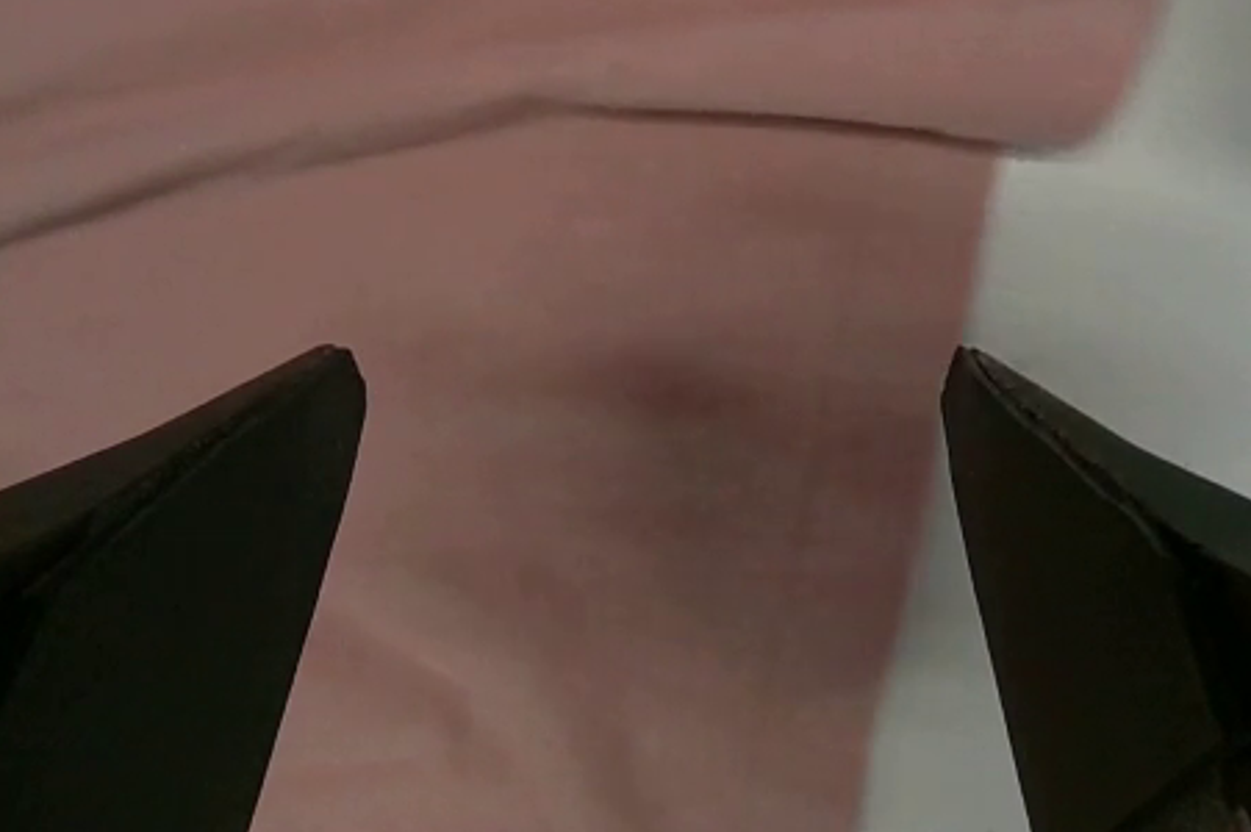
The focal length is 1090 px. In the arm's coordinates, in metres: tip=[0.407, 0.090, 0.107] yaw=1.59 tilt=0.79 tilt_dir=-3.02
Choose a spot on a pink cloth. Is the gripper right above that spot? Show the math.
Pink cloth: at (581, 84)
Where the gripper would land: (709, 287)
Gap right in the image ~ -0.028 m
Gap up in the image ~ 0.045 m
Image right, in the arm's axes = (cos(yaw), sin(yaw)) = (cos(1.59), sin(1.59)) = (-0.019, 1.000)
Image up, in the arm's axes = (-sin(yaw), cos(yaw)) = (-1.000, -0.019)
Move = gap right * image right + gap up * image up = -0.028 * (-0.019, 1.000) + 0.045 * (-1.000, -0.019) = (-0.044, -0.029) m
New position = tip + move = (0.407, 0.090) + (-0.044, -0.029) = (0.363, 0.061) m
Length of the move = sqrt((-0.044)**2 + (-0.029)**2) = 0.053 m
Lined up (within 0.02 m)? 0.053 >= 0.02, so no
